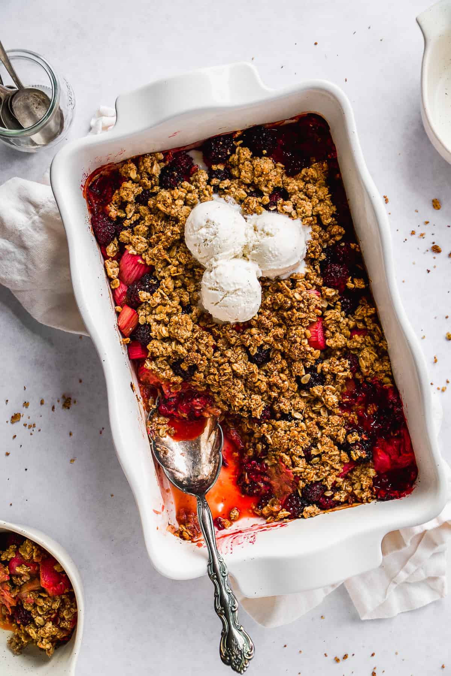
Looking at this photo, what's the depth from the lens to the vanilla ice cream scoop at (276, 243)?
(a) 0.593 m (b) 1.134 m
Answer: a
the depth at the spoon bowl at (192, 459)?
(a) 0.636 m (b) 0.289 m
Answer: a
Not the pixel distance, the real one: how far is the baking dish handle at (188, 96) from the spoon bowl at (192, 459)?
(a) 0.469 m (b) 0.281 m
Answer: b
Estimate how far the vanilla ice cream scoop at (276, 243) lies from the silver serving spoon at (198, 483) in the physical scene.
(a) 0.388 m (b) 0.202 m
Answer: b
